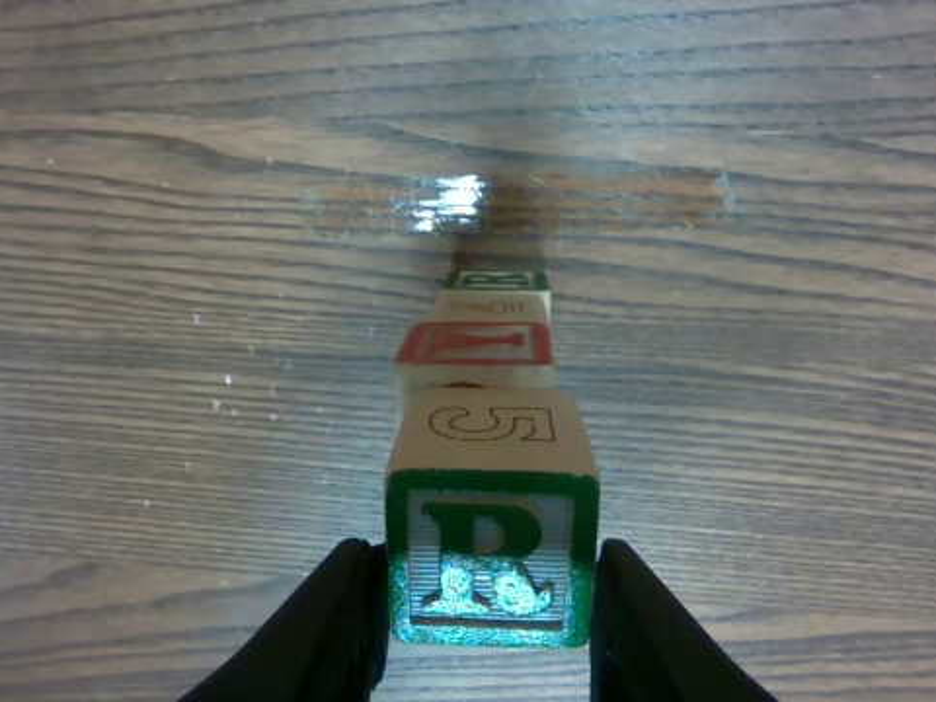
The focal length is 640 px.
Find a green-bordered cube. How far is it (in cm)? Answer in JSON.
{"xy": [494, 478], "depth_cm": 8.8}
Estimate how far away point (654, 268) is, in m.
0.20
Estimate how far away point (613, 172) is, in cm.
18.8
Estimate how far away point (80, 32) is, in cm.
18.6
